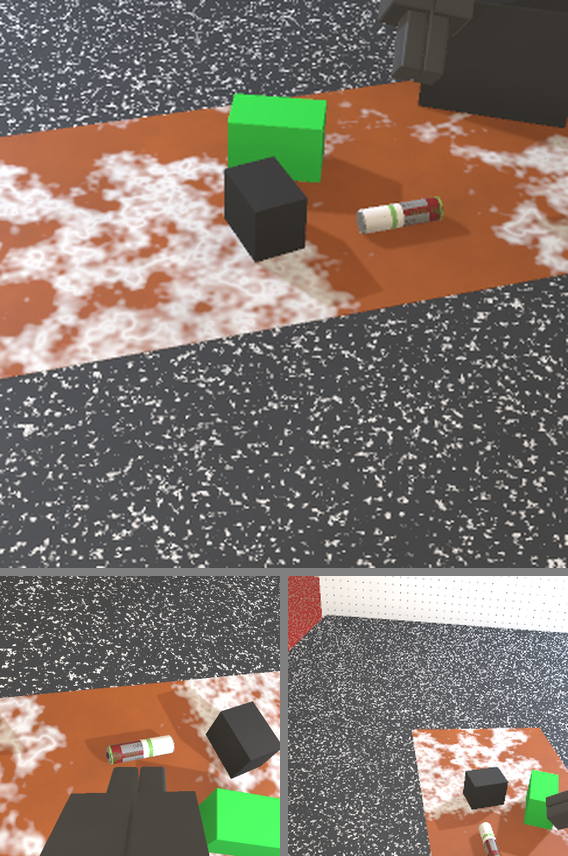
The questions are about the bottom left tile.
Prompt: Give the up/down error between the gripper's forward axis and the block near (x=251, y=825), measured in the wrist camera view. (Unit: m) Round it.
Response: 0.04 metres down

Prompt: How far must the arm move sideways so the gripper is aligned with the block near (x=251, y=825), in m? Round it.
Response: 0.07 metres right

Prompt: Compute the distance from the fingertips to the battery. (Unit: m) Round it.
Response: About 0.08 metres

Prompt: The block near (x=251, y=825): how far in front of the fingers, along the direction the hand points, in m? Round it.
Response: About 0.02 metres

